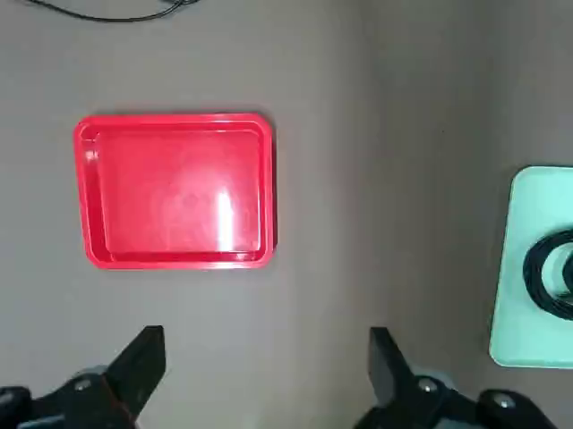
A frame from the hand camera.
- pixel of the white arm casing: not in the image
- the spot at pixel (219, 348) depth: 0.667 metres
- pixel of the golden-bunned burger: not found
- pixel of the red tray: (175, 190)
